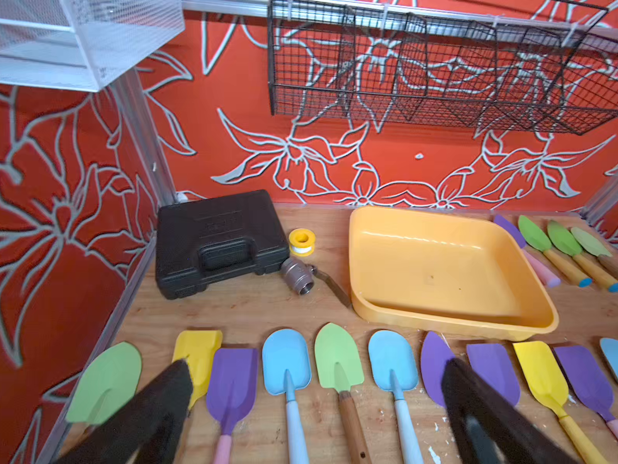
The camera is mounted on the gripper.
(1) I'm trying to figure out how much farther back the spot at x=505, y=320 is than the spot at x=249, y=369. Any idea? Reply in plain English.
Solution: Close to 103 millimeters.
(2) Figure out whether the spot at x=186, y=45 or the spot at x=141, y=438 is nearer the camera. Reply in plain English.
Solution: Pretty sure it's the spot at x=141, y=438.
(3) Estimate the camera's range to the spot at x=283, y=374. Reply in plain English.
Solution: Roughly 396 millimeters.
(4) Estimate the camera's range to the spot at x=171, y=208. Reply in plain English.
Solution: I'd estimate 542 millimeters.
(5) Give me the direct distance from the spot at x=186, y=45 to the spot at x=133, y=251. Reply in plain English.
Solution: It comes to 388 millimeters.
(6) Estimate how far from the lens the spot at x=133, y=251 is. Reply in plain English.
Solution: Roughly 547 millimeters from the viewpoint.
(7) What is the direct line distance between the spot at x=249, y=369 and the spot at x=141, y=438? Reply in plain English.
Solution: I'd say 341 millimeters.
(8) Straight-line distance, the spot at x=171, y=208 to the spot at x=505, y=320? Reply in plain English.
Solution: 689 millimeters
